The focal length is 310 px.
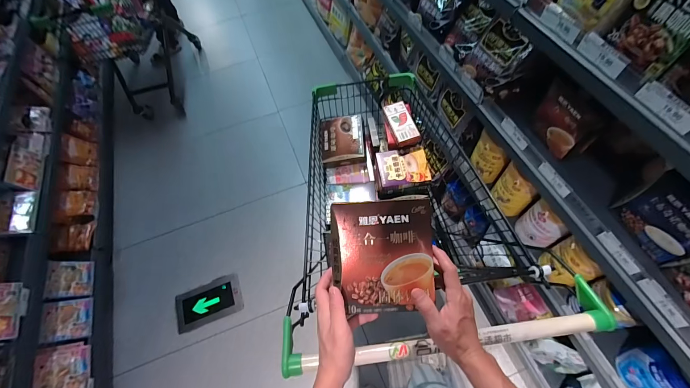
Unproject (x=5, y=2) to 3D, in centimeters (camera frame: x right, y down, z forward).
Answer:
(-189.6, -106.7, 170.3)

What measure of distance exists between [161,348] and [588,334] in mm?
1656

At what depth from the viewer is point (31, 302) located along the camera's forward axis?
1163 mm

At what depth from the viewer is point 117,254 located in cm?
163.5

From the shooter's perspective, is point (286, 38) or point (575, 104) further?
point (286, 38)

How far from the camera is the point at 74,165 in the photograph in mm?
1684

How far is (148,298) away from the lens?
153.2 centimetres

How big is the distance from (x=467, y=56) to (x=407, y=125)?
29.9cm

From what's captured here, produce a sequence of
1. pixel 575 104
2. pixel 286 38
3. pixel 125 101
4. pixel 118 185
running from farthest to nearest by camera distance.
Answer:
pixel 286 38 → pixel 125 101 → pixel 118 185 → pixel 575 104

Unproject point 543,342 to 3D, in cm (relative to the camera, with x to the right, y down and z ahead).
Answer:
(68.7, 51.5, 105.7)

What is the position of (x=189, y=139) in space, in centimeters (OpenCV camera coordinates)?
(-104.1, -36.3, 204.3)

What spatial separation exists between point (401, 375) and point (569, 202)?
0.941 metres

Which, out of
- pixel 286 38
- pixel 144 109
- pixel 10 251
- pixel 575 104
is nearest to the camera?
pixel 575 104

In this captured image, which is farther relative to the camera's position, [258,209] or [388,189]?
[258,209]

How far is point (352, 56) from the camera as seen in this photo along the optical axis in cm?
203.8

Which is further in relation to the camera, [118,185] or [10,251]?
[118,185]

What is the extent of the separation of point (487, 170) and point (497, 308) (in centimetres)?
57.8

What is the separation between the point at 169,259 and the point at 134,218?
36.4 cm

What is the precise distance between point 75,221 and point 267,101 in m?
1.302

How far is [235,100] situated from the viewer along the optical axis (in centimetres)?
221.7

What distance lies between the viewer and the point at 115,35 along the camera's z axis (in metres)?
1.681

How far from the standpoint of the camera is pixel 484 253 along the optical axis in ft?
3.990

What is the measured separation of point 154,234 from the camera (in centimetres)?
172.6
